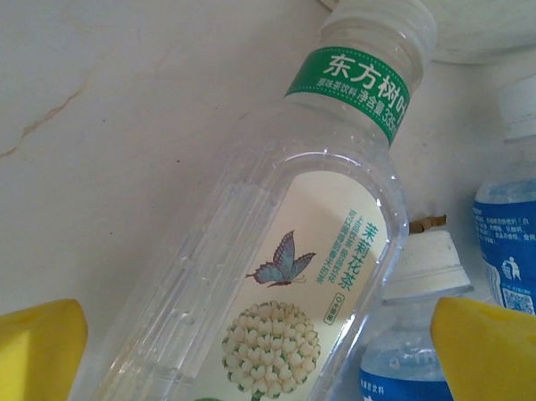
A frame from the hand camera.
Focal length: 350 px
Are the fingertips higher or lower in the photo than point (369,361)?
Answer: higher
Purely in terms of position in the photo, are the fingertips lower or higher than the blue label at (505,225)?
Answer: lower
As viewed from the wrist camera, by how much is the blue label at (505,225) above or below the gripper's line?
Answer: 0.4 cm up
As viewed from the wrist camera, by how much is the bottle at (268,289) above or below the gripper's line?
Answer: 1.6 cm up
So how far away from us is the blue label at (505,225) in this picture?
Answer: 12.8 cm
